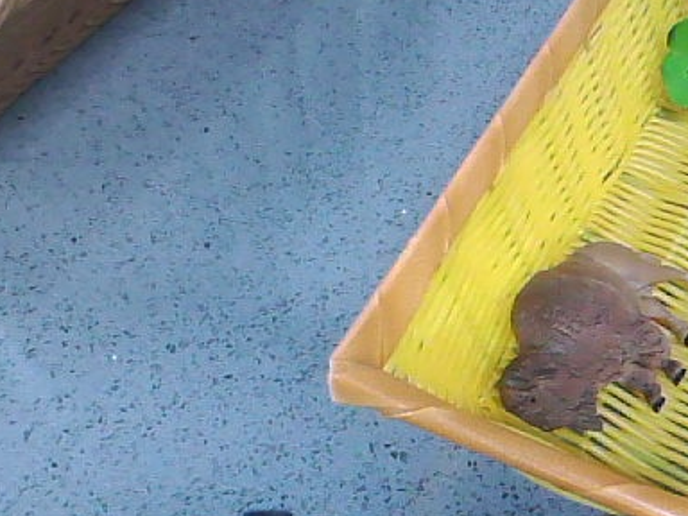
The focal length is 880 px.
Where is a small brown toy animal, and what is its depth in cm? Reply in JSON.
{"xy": [588, 318], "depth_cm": 29.0}
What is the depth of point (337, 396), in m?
0.236
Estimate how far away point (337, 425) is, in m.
0.320
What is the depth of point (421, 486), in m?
0.306
